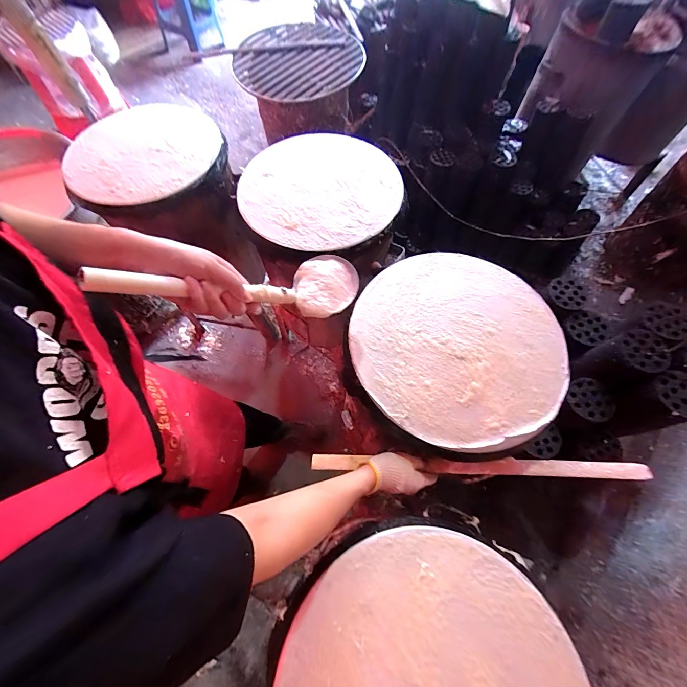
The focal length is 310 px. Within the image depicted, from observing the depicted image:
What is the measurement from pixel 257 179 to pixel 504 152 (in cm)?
105.8

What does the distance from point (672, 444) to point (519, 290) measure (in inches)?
42.87

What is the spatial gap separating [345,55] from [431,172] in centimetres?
59.3

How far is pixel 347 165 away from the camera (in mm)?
764

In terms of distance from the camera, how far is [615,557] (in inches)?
39.58

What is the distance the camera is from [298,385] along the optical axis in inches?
56.52

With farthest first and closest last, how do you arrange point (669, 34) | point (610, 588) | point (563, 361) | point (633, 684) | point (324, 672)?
point (669, 34) → point (610, 588) → point (633, 684) → point (563, 361) → point (324, 672)

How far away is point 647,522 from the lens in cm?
99.2

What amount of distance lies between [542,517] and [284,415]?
109.1 centimetres

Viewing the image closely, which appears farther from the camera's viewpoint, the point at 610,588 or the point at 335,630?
the point at 610,588

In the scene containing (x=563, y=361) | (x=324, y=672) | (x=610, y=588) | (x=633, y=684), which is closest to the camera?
(x=324, y=672)

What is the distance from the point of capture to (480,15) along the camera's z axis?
890 millimetres

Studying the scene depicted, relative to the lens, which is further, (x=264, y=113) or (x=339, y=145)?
(x=264, y=113)

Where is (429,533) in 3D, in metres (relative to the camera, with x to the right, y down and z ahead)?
(0.121, 0.269, 0.444)

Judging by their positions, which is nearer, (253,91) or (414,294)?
(414,294)

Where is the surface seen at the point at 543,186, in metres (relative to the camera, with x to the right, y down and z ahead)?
(0.811, -0.635, 1.270)

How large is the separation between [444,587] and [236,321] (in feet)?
3.994

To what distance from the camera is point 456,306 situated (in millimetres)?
583

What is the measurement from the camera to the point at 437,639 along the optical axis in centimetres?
38.7

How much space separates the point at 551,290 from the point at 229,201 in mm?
907

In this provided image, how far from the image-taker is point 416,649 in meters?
0.383

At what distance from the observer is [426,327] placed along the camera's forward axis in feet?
1.836

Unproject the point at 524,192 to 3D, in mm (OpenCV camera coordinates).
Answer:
(753, -629, 1306)
